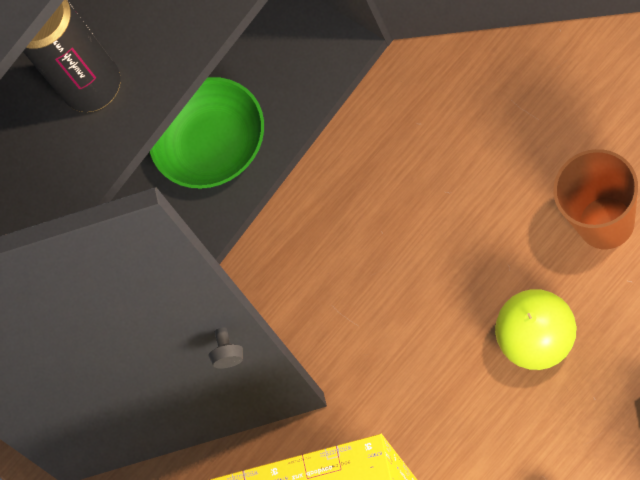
Guess how far the can seen at (x=74, y=61) is from the lens. Report lengths in feet. Round it.
=> 6
Checking: how far is pixel (x=20, y=225) from my camera right now (feet)? Round it.
=> 6
Give an estimate of the distance between pixel (x=20, y=225) and the bowl seen at (x=211, y=136). Report lengths in feet. Round it.
=> 1
Depth reading at the bowl seen at (x=211, y=136) (feet)? Round it.
=> 7
How far away from the viewer does the cup seen at (x=598, y=197) sit (feet)? Round it.
=> 6
pixel (x=187, y=288) vs pixel (x=343, y=3), which is further away
=> pixel (x=343, y=3)
